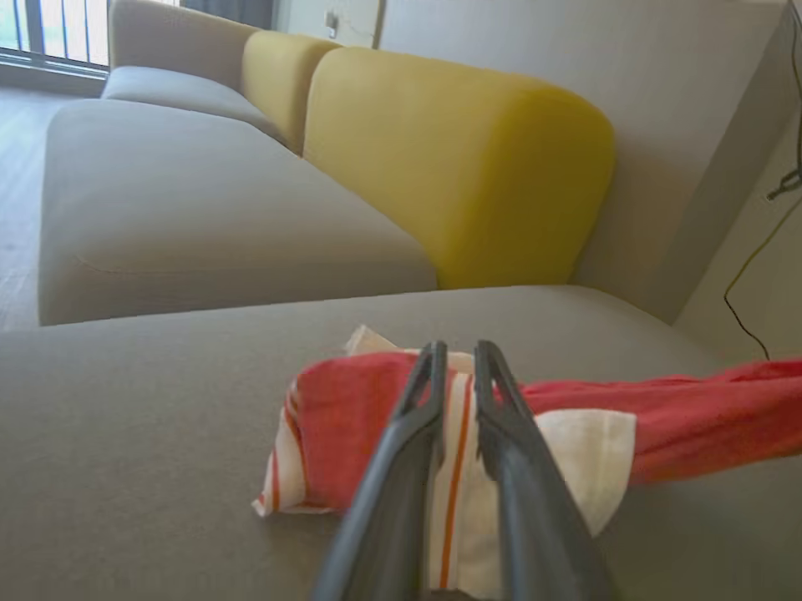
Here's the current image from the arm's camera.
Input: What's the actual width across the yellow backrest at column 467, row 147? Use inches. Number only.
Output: 15.4
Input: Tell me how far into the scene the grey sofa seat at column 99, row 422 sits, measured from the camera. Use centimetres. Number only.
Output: 24.2
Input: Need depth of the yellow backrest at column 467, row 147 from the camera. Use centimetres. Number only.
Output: 72.6
